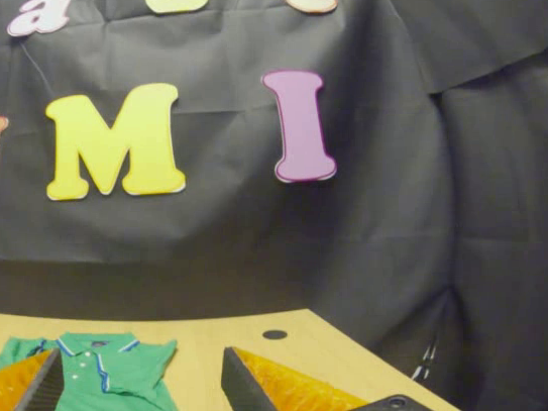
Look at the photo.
point [412, 237] camera range (inches)	32.4
point [377, 284] vs point [179, 349] closest	point [179, 349]
Distance (point [377, 284], point [179, 349]) (inches)	20.7
